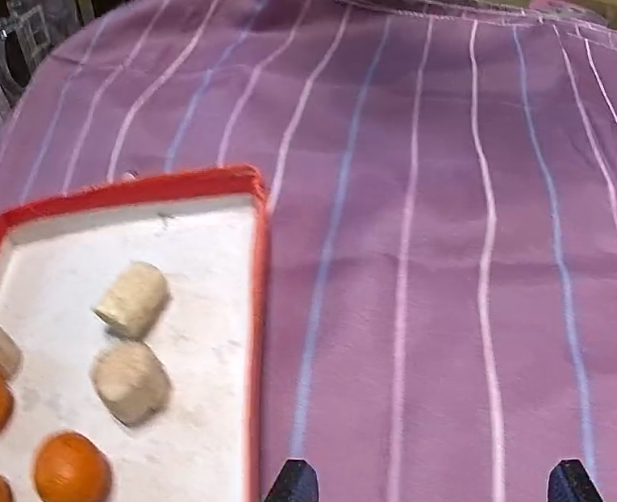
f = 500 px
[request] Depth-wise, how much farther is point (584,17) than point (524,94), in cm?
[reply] 12.9 centimetres.
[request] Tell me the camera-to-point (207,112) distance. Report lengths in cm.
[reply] 35.4 centimetres.
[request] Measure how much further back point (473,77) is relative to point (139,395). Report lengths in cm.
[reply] 18.0 centimetres.
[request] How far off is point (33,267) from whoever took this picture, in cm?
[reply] 30.1 centimetres.
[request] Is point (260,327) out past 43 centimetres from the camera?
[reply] No.
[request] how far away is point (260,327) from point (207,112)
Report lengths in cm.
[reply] 19.8 centimetres.
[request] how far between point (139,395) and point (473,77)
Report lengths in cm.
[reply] 34.3 centimetres.
